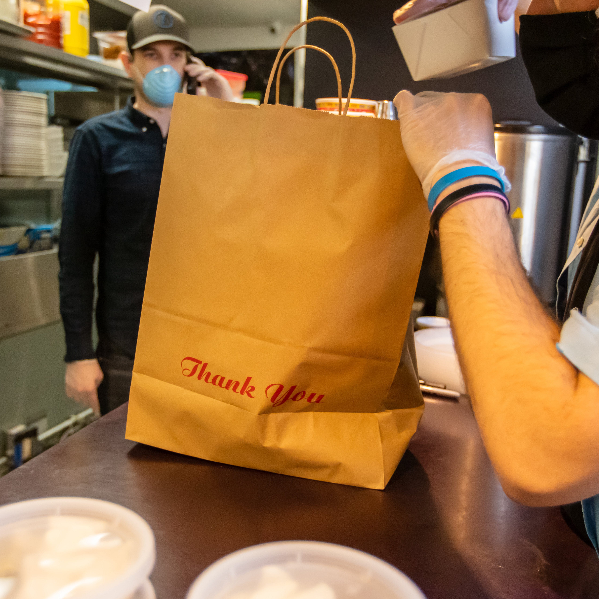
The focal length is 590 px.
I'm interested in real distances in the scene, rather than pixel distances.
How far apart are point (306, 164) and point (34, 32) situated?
7.26ft

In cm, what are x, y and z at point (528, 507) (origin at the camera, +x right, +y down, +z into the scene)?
(30, 28, 81)

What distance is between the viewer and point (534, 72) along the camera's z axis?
0.83 m

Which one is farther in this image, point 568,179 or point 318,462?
point 568,179

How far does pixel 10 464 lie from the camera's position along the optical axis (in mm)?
2437

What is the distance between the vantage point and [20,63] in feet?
8.23

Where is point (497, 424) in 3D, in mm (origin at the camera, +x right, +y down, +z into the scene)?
(179, 114, 550)

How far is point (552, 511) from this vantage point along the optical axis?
31.2 inches

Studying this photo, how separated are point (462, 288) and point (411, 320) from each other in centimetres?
31

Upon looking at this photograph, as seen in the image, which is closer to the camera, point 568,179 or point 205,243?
point 205,243

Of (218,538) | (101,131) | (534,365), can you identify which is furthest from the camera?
(101,131)

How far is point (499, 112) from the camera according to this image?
1958 millimetres

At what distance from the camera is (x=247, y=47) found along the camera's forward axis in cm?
500

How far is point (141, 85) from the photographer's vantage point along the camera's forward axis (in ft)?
6.16

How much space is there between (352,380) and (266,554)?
394mm

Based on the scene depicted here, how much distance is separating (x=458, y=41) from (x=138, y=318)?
1.22 meters

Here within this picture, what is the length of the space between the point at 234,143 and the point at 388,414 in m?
0.41

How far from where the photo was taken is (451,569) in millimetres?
646

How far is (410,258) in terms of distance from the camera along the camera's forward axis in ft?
2.46

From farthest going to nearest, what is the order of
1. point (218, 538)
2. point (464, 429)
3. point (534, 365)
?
point (464, 429) → point (218, 538) → point (534, 365)

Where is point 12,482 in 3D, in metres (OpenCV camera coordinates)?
(-0.36, 0.23, 0.72)

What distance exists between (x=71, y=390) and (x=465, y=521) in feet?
4.59

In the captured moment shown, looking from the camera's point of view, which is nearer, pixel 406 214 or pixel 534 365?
pixel 534 365
